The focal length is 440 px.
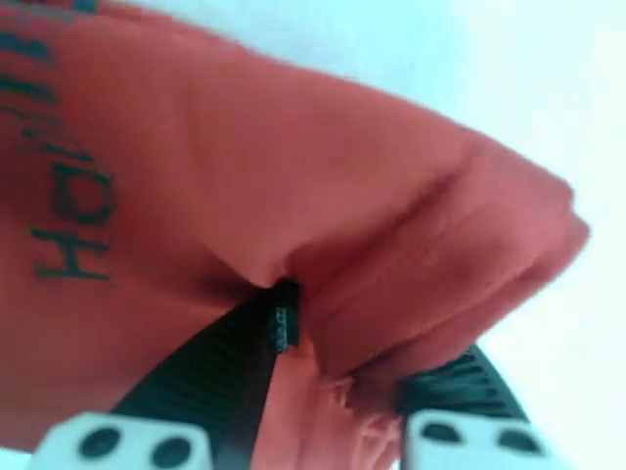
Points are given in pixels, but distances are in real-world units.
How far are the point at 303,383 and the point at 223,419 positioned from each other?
2.03 inches

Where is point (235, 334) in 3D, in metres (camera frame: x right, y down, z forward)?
(-0.021, 0.023, 0.104)

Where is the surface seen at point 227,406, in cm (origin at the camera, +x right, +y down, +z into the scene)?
(-1.8, 3.3, 8.4)

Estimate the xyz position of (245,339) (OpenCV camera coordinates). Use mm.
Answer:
(-18, 24, 103)

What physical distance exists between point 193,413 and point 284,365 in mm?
48

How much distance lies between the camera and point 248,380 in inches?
3.64

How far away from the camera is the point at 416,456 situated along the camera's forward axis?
2.83 inches

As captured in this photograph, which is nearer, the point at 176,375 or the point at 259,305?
the point at 176,375

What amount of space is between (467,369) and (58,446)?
0.077 m

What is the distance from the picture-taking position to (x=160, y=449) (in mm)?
72

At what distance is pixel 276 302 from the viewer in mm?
117

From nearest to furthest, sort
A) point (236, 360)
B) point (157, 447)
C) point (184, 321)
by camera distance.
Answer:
point (157, 447) < point (236, 360) < point (184, 321)

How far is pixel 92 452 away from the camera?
0.073m

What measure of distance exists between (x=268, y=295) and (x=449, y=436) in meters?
0.059

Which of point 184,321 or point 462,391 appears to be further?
point 184,321

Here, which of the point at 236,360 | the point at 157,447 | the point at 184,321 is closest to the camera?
the point at 157,447

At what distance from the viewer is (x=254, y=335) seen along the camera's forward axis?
104 millimetres

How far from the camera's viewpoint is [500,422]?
0.079 meters

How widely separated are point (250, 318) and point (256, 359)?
14 millimetres

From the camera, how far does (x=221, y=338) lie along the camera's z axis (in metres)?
0.102

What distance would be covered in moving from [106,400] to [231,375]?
0.066 m

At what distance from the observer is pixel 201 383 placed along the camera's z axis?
90mm
